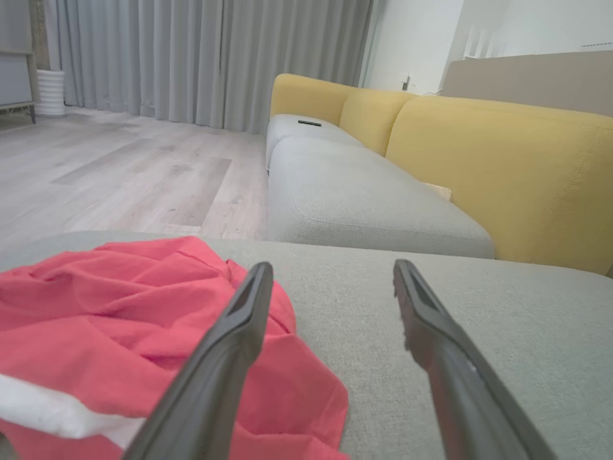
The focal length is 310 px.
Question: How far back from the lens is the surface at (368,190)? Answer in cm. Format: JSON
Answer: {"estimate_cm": 85.4}

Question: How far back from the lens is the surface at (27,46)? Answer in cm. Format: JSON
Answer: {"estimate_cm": 262.7}

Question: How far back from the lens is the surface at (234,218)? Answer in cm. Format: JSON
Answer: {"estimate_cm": 143.5}

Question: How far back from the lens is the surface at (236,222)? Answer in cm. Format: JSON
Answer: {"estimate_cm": 140.1}

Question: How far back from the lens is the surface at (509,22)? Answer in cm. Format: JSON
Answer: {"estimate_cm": 164.0}

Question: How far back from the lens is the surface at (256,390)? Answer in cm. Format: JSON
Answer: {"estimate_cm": 18.4}

